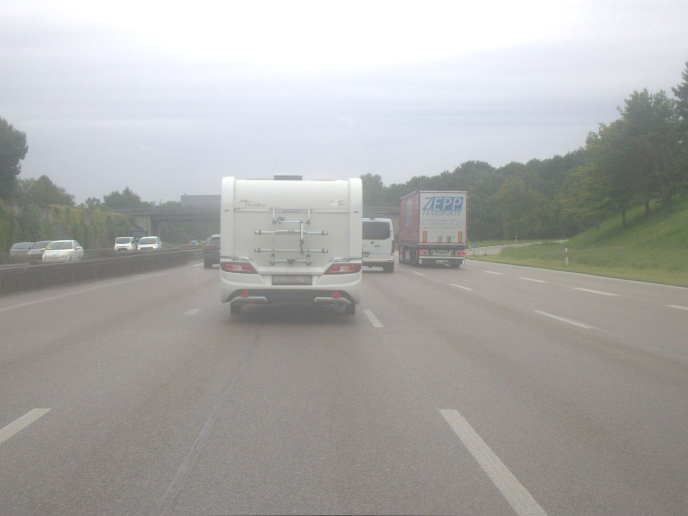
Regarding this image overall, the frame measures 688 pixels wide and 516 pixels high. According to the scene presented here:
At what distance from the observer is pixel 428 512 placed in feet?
26.8

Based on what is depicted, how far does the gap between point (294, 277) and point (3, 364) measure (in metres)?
8.07

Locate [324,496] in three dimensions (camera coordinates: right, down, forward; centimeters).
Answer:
(-11, 139, 863)

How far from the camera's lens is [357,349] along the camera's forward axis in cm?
1951

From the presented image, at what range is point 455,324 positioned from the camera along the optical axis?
83.8 feet

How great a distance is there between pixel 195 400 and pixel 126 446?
10.2ft

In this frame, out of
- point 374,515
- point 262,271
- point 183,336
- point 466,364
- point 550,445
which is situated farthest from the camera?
point 262,271

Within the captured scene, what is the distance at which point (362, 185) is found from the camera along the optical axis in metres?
24.2

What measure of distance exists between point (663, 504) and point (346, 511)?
5.98 feet

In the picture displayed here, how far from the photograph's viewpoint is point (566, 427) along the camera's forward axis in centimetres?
1186

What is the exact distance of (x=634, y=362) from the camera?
17913 mm

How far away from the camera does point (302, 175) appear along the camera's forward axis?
24329mm

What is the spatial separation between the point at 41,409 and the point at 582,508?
5.85 m

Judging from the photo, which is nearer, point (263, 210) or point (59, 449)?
point (59, 449)

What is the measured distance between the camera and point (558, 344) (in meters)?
20.5

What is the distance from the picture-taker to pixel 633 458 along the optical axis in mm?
10170

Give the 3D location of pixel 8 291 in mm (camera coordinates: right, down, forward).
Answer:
(-7772, 782, 34082)

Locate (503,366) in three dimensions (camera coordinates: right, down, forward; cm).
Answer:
(187, 126, 1735)

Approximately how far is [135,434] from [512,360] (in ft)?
25.4

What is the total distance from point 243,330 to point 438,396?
9.38 m

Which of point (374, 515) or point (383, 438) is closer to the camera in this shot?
point (374, 515)

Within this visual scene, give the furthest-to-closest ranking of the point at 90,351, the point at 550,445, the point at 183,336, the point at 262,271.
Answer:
the point at 262,271 → the point at 183,336 → the point at 90,351 → the point at 550,445

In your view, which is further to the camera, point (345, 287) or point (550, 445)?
point (345, 287)
